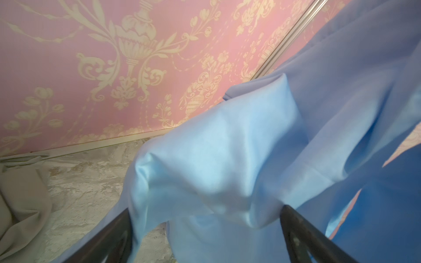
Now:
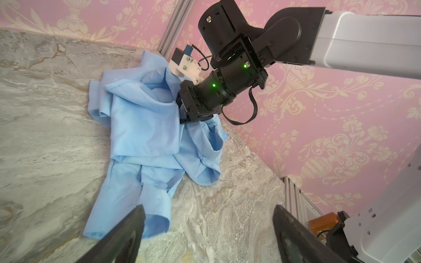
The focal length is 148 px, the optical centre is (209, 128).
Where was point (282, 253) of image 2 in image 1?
on the gripper
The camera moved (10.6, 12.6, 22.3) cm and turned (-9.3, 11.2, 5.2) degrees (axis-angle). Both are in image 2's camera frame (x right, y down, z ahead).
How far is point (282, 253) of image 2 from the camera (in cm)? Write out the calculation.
Match in image 1: it moves with the camera, so can't triangulate
Depth ≈ 8.4 cm
